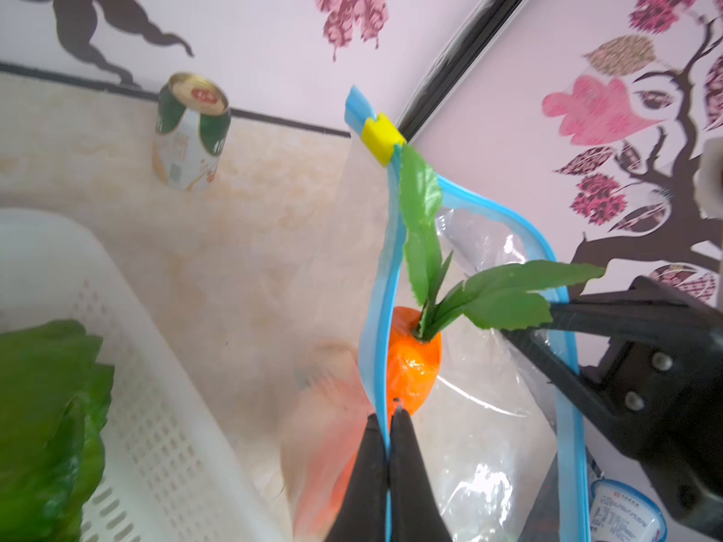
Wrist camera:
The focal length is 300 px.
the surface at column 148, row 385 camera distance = 21 centimeters
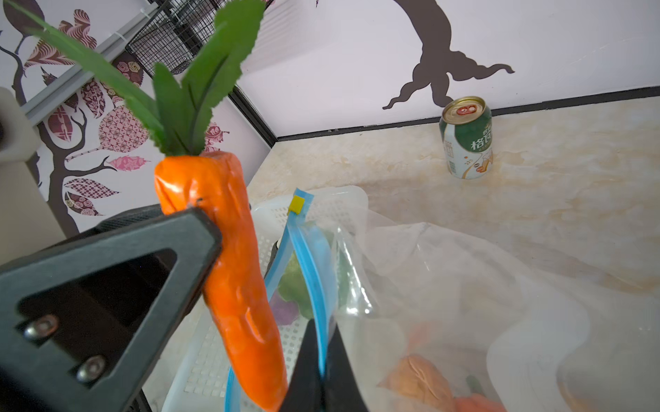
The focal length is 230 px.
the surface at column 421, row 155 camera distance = 48 centimeters
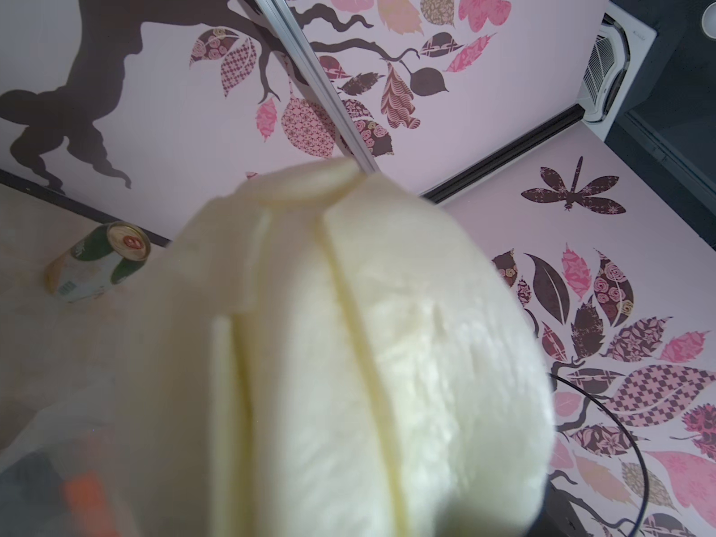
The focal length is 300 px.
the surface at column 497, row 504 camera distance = 6 centimeters
